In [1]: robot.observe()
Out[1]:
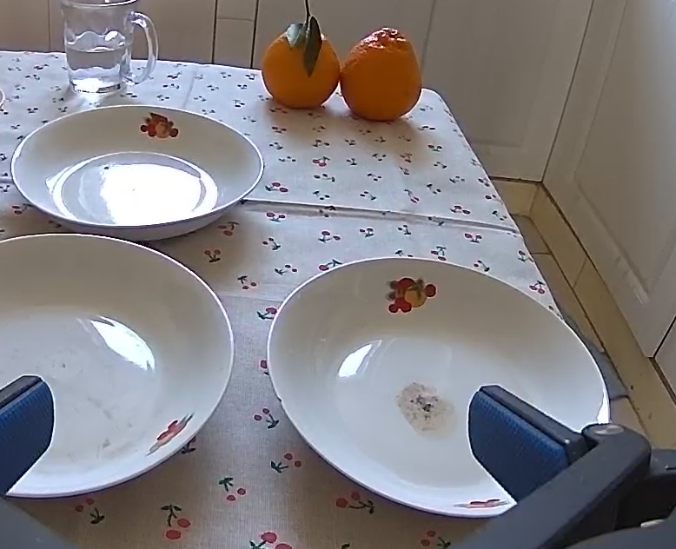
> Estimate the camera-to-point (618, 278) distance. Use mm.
1227
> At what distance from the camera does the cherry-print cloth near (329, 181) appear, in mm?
523
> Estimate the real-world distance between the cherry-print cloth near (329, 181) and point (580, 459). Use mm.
453
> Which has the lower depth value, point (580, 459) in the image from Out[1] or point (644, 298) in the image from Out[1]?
point (580, 459) in the image from Out[1]
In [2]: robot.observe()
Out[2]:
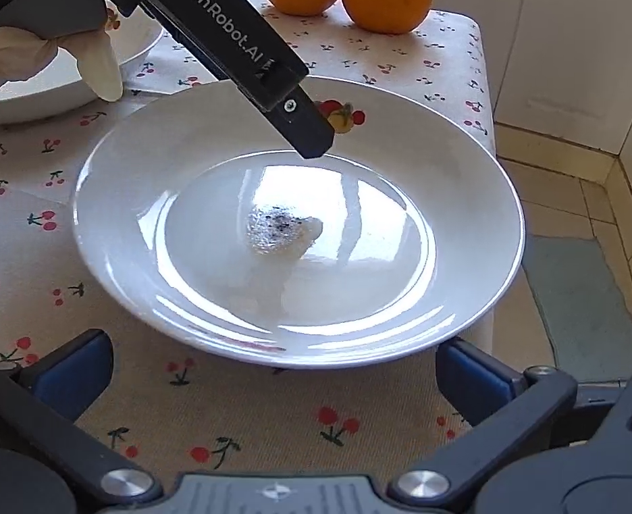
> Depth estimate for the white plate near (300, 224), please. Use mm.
215
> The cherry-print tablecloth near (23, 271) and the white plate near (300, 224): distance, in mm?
121
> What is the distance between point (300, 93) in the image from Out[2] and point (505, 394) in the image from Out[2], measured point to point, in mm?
127
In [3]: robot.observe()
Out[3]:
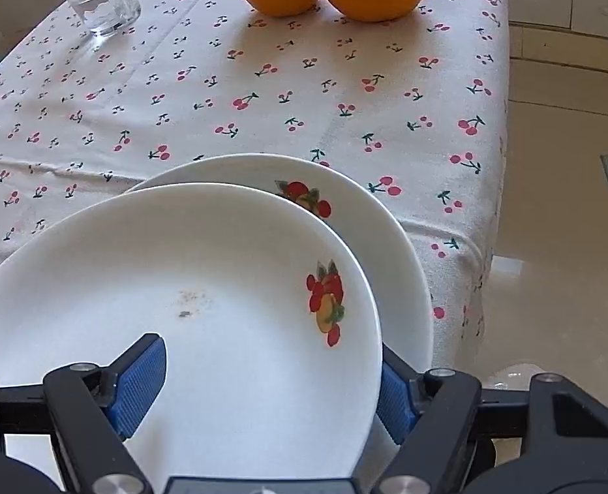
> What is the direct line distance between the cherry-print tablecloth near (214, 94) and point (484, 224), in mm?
204
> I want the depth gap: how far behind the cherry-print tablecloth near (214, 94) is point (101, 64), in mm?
78
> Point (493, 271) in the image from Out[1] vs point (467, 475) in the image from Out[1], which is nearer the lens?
point (467, 475) in the image from Out[1]
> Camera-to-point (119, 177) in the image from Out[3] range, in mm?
295
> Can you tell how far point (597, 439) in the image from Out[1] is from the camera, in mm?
91
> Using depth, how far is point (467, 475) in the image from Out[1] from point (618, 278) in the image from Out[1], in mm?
1057
